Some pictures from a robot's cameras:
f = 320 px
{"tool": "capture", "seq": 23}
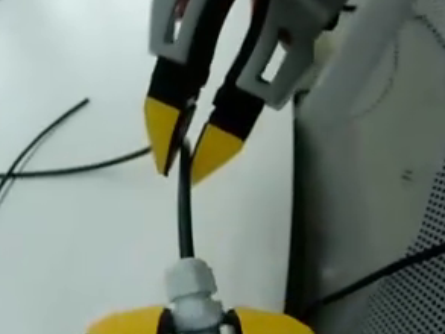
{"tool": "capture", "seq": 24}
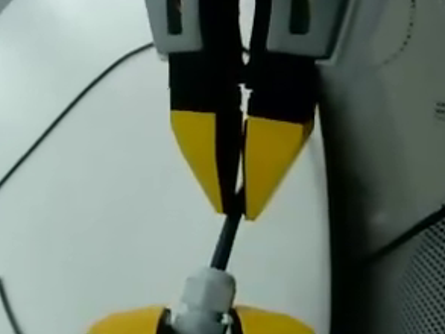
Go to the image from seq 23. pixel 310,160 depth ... 30 centimeters
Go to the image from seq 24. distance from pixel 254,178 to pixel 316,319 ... 13 centimeters
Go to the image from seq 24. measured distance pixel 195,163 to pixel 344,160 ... 17 centimeters
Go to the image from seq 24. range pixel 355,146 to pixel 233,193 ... 16 centimeters
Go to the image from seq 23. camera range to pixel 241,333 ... 9 centimeters
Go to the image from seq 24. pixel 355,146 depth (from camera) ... 25 centimeters
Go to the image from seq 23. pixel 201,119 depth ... 34 centimeters
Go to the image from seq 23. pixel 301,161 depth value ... 31 centimeters
